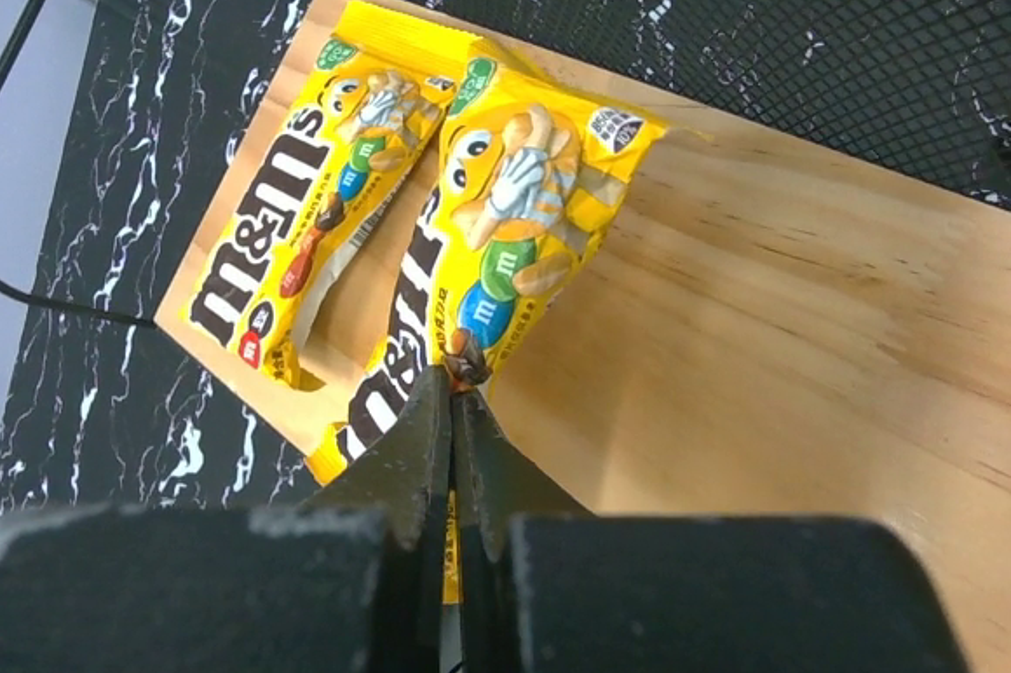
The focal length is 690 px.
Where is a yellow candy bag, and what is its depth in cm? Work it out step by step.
Location: (361, 119)
Edges: (243, 358), (406, 17)
Apparent span = √((406 - 243)² + (358 - 17)²) = 378 px
True span ≈ 12.4 cm
Depth = focal length × true span / apparent span = 690 × 12.4 / 378 = 22.6 cm
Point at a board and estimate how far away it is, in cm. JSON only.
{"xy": [780, 340], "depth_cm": 16.7}
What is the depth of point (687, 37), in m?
0.357
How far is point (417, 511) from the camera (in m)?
0.077
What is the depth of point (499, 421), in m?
0.197
